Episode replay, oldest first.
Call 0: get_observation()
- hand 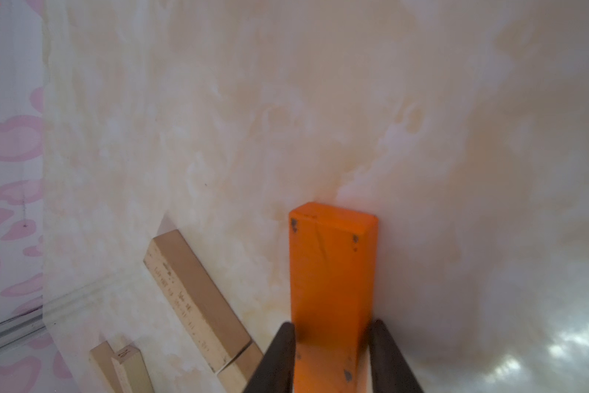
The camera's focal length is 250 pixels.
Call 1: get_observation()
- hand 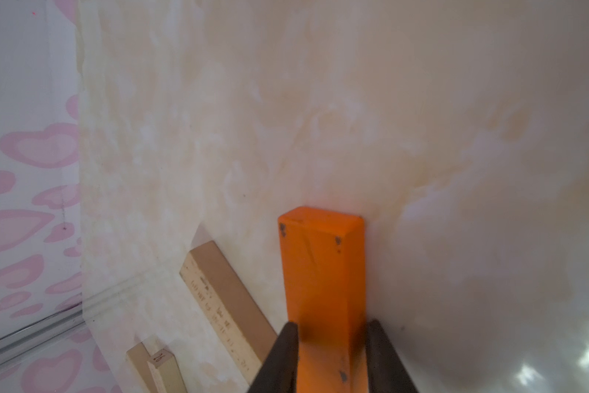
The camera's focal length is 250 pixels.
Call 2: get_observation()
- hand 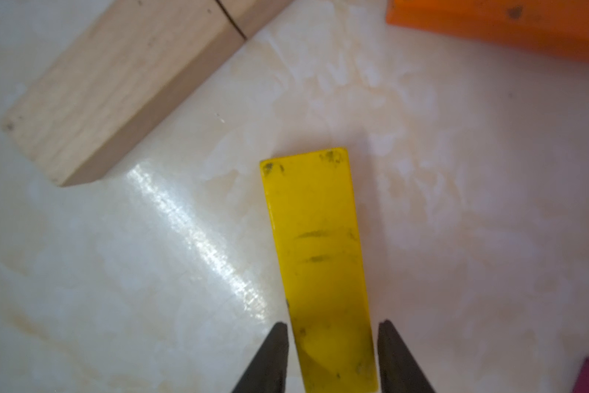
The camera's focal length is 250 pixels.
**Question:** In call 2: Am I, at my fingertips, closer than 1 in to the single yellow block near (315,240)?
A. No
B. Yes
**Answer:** A. No

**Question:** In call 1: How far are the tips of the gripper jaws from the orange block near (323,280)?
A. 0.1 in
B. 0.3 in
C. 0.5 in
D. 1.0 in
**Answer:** D. 1.0 in

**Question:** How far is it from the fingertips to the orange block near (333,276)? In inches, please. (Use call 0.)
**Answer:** 1.2 in

